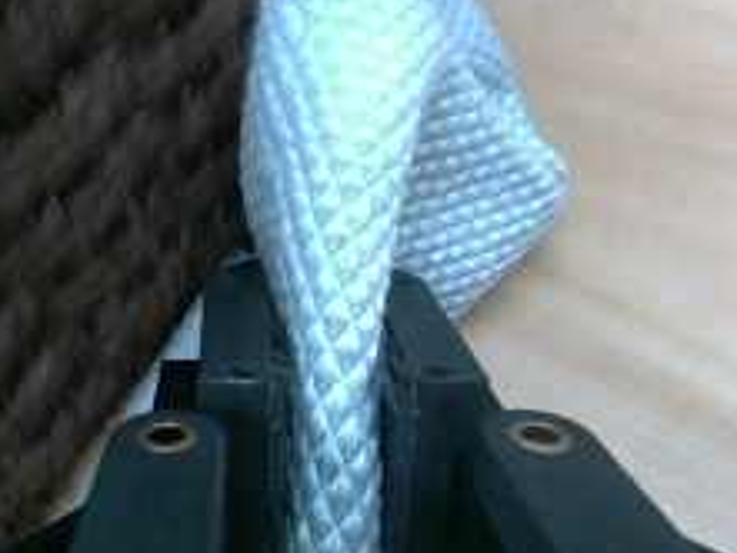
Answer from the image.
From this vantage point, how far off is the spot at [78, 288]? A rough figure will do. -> Maybe 0.11 meters.
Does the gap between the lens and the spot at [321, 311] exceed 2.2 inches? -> yes
